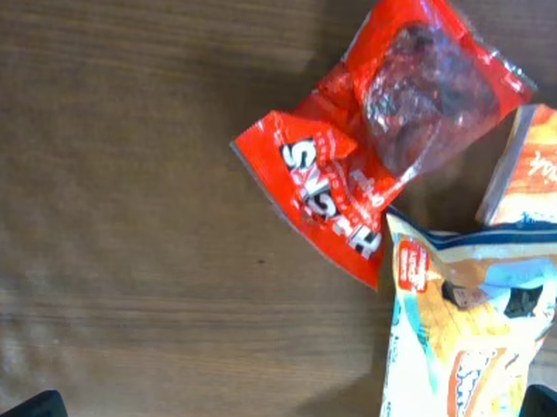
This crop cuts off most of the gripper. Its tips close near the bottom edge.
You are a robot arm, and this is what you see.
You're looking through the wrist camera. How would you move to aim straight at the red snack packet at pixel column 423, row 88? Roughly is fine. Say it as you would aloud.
right: seven centimetres, up: four centimetres
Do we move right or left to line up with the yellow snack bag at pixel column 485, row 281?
right
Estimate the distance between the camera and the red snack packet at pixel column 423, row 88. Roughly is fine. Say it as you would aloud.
twenty-four centimetres
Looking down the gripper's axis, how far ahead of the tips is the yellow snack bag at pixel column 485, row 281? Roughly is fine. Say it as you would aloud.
fifteen centimetres
